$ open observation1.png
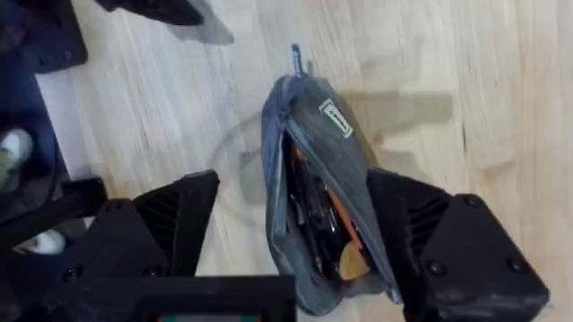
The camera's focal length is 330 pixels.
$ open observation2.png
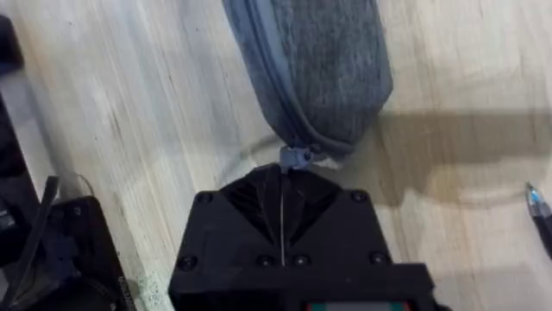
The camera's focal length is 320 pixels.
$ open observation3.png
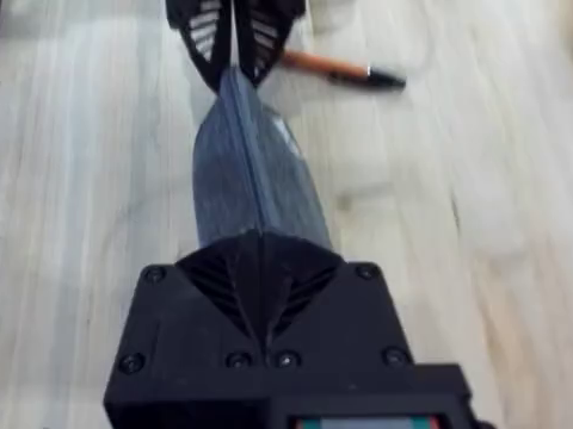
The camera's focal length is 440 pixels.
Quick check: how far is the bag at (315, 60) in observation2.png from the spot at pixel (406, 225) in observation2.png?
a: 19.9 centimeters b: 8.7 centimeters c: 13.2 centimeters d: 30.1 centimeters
c
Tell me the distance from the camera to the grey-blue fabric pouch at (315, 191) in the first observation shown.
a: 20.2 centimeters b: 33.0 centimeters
b
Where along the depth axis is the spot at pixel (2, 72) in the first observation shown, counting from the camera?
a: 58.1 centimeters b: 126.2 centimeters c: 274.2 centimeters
b
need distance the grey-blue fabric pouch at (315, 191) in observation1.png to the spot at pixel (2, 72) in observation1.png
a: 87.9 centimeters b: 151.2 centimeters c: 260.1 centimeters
b
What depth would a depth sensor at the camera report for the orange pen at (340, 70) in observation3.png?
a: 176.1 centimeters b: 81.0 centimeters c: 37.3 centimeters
c
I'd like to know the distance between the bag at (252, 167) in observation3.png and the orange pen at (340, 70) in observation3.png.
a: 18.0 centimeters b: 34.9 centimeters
a
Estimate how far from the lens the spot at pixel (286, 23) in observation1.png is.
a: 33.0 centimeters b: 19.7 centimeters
a
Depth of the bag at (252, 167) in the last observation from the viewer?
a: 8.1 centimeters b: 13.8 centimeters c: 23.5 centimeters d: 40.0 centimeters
c
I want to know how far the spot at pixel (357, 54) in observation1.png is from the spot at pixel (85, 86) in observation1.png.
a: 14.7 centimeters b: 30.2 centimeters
b
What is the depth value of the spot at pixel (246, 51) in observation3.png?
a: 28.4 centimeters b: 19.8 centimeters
a
